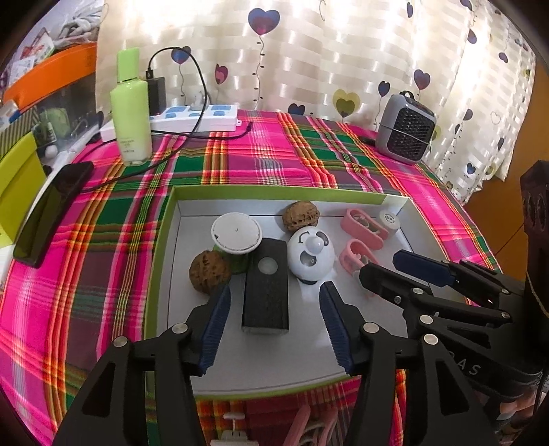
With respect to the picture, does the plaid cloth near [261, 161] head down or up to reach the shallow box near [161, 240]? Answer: down
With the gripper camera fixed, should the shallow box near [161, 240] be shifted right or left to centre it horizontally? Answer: right
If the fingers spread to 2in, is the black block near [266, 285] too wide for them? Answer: no
